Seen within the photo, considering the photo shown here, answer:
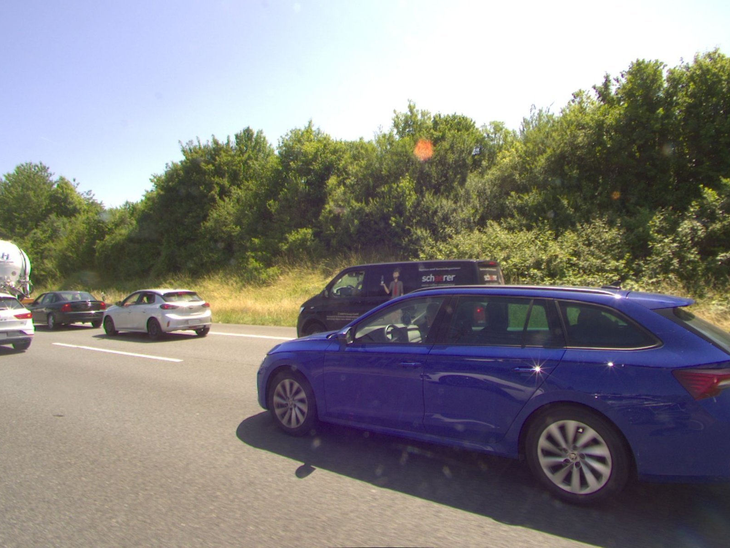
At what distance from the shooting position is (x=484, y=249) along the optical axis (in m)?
19.4

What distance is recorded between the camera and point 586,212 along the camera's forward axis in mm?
18877

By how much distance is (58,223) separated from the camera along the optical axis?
49882 mm

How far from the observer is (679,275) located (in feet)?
47.6

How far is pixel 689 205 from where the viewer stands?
18.4 metres

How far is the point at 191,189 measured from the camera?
33.4 meters

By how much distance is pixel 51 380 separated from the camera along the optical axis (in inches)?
296

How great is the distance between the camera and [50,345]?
12.2 metres

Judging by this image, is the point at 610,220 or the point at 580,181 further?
the point at 580,181

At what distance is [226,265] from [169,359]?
2253cm

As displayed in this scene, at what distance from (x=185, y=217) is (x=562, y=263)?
27.3m

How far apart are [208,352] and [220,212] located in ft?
78.1

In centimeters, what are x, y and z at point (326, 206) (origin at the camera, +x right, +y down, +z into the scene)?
(-230, -393, 2748)

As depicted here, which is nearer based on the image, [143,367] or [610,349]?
[610,349]

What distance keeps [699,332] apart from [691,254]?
15096 mm

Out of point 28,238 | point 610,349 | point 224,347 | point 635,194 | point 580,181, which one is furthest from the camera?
point 28,238

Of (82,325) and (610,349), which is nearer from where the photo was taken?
(610,349)

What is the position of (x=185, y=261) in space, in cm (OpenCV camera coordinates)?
(-1266, -81, 3219)

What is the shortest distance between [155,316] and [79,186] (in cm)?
5657

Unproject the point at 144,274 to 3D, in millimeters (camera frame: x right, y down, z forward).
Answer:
(-17257, 50, 35956)

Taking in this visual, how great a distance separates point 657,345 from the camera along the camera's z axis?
287cm

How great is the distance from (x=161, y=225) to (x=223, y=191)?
17.2 feet

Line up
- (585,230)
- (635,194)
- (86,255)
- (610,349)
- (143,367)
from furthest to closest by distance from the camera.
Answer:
(86,255) → (635,194) → (585,230) → (143,367) → (610,349)
